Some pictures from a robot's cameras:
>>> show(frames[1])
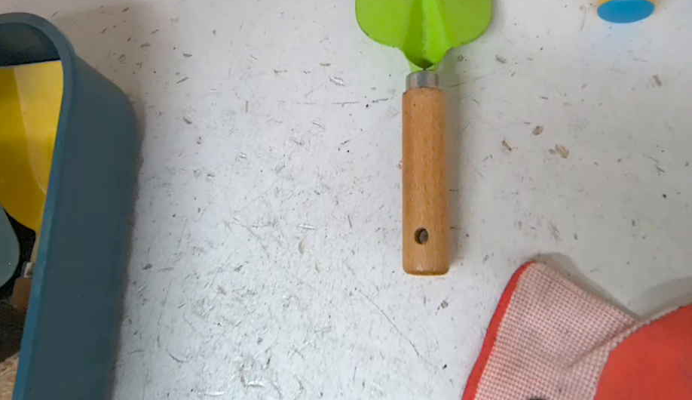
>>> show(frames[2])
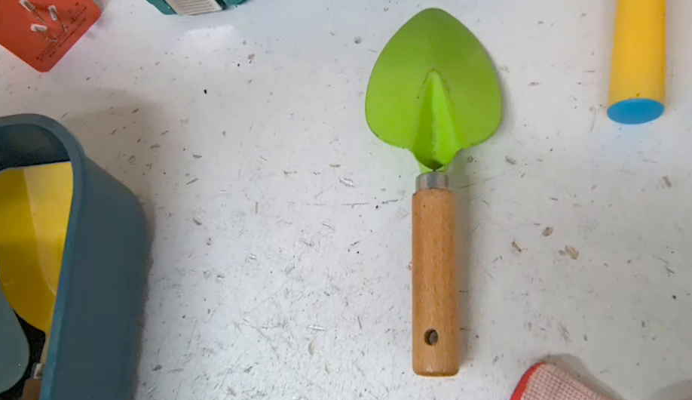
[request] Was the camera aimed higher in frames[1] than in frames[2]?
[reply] No.
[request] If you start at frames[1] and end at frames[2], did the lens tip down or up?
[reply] Up.
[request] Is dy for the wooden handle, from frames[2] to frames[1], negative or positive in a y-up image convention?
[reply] Positive.
